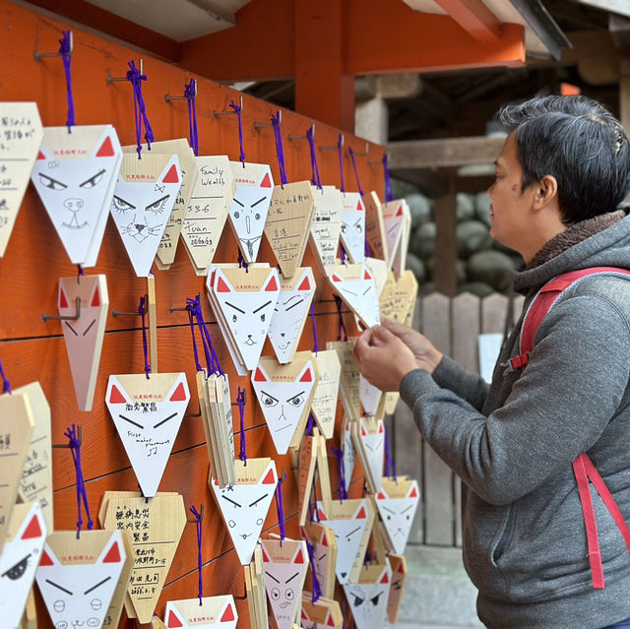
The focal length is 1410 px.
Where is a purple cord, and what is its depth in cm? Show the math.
Location: (79, 478)
Endpoints: (72, 424), (80, 537)
Size in the image = sqrt((80 - 72)^2 + (537 - 424)^2) = 113 px
Actual size ≈ 12.1 cm
Distance from the camera = focal length * actual size / size in the image = 1410 * 12.1 / 113 = 151.0 cm
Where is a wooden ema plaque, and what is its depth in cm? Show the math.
Location: (38, 455)
Endpoints: (34, 382), (48, 530)
Size in the image = sqrt((48 - 34)^2 + (530 - 382)^2) = 149 px
Actual size ≈ 14.9 cm
Distance from the camera = focal length * actual size / size in the image = 1410 * 14.9 / 149 = 141.0 cm
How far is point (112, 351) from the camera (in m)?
1.565
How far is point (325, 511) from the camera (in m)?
1.925
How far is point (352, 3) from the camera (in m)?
2.215
